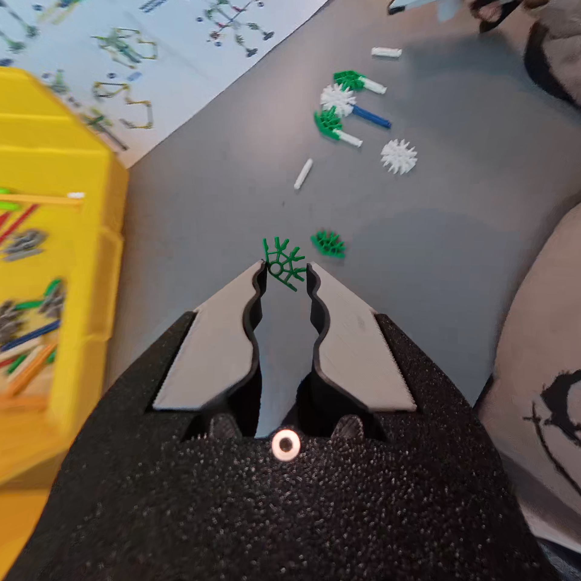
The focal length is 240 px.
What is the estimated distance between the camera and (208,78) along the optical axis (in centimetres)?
26.3

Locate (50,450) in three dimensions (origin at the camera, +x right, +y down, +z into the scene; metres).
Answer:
(-0.138, 0.092, 0.140)

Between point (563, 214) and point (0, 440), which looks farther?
point (563, 214)

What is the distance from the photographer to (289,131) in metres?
0.26

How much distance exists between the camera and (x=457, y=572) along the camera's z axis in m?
0.04

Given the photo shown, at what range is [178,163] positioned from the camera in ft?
0.80

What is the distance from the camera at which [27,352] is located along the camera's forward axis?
196 mm

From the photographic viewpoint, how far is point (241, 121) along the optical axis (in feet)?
0.85

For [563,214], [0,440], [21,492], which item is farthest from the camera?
[563,214]

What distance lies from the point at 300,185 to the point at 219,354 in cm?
21.5

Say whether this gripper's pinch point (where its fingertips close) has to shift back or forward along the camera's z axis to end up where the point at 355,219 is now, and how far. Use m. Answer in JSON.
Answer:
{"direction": "forward", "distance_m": 0.098}

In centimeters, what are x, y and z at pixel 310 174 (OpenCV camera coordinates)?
(2.1, -12.1, 25.5)

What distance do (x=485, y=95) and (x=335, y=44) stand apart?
0.19 meters

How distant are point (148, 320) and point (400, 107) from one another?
35.0 centimetres

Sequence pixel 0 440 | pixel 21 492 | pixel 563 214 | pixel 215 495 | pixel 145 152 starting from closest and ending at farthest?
pixel 215 495, pixel 0 440, pixel 21 492, pixel 145 152, pixel 563 214

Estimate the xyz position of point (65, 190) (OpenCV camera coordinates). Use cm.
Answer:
(-20.4, -9.0, 22.1)

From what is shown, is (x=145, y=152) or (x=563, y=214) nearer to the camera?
(x=145, y=152)

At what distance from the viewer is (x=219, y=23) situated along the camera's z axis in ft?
0.91

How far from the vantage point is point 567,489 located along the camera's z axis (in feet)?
0.58

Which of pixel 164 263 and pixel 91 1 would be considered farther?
pixel 91 1

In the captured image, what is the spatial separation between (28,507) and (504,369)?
0.38 metres

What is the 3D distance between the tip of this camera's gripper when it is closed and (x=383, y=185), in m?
0.18

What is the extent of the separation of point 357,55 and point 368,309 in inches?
13.47

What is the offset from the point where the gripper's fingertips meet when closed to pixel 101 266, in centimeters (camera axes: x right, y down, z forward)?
(-13.7, -0.3, 2.4)

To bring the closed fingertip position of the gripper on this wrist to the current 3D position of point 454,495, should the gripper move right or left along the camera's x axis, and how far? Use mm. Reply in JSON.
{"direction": "right", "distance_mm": 30}

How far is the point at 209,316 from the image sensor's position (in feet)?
0.31

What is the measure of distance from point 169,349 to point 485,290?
11.59 inches
